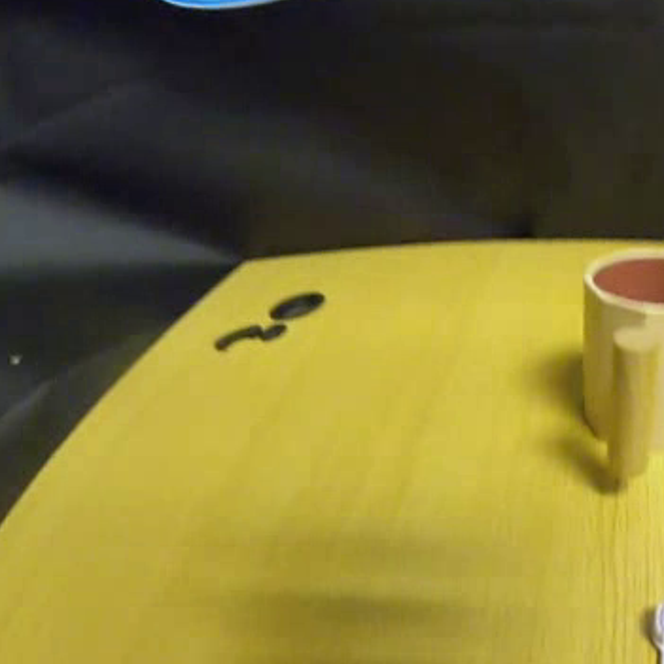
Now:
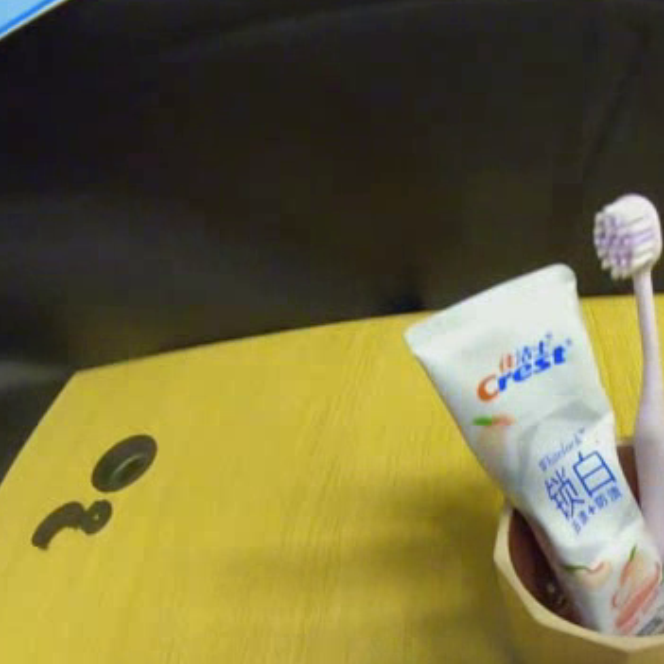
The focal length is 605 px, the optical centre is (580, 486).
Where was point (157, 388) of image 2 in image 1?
[317, 274]
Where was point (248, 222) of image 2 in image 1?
[426, 157]
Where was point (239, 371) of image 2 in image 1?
[388, 270]
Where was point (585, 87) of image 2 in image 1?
[657, 93]
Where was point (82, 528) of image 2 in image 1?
[249, 348]
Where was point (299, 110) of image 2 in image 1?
[476, 88]
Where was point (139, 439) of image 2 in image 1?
[304, 302]
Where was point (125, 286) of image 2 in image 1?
[320, 192]
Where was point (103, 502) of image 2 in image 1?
[270, 334]
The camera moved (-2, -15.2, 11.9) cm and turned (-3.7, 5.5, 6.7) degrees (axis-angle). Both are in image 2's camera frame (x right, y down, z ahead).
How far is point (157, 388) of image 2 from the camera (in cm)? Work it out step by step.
In image 1: (317, 274)
Lens distortion: too large to triangulate
Estimated depth ≈ 37.3 cm
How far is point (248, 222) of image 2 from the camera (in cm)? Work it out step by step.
In image 1: (426, 157)
Lens distortion: too large to triangulate
Estimated depth ≈ 27.5 cm
